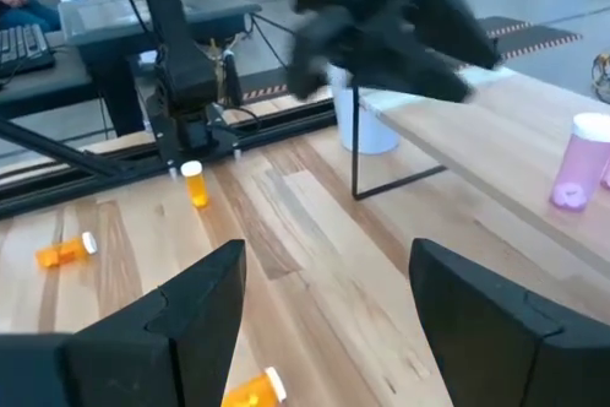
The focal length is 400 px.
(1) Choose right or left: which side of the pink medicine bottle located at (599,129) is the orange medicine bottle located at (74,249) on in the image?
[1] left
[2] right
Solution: [1]
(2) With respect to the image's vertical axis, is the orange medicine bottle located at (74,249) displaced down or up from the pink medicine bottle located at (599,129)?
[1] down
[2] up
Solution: [1]
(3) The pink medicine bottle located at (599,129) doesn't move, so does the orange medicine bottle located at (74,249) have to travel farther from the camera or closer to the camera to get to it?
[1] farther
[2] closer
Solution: [2]
